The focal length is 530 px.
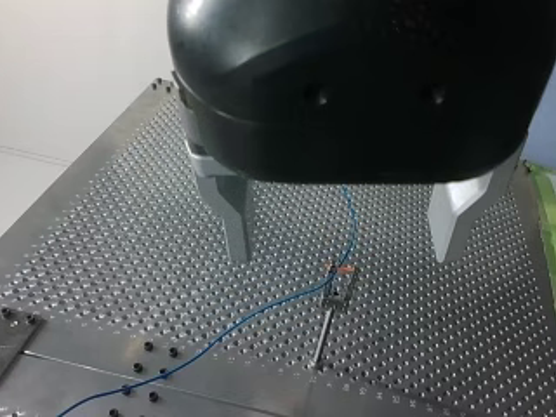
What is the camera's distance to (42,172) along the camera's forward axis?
197.2 cm

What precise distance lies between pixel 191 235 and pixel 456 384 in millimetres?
419

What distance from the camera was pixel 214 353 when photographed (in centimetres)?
62.9

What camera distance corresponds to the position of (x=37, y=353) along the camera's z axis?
0.602 metres

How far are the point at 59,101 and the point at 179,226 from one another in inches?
49.76

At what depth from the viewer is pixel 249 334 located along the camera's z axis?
2.156 ft

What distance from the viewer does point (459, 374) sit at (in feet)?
2.123

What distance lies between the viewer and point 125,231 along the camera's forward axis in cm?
77.7

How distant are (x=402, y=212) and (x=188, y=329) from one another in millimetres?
434

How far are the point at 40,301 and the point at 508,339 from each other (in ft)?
1.994

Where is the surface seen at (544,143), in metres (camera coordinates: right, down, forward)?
(0.619, -0.151, 1.205)

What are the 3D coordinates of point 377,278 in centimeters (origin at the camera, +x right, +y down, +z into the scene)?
(14.6, 10.3, 76.4)

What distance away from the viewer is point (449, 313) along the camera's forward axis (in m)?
0.727

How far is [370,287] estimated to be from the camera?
2.453 ft

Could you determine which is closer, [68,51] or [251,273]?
[251,273]

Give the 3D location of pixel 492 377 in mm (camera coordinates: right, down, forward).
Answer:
(270, 213, 648)

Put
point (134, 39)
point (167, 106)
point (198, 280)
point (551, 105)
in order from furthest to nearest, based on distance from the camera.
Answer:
point (134, 39) → point (551, 105) → point (167, 106) → point (198, 280)

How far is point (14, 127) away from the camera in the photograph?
1960 millimetres

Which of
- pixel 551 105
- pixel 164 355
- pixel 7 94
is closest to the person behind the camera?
pixel 164 355

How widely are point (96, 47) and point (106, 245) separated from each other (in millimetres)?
1139

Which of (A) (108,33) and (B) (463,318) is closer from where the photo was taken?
(B) (463,318)

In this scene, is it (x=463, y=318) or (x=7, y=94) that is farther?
(x=7, y=94)

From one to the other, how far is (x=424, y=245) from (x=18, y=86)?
5.161ft
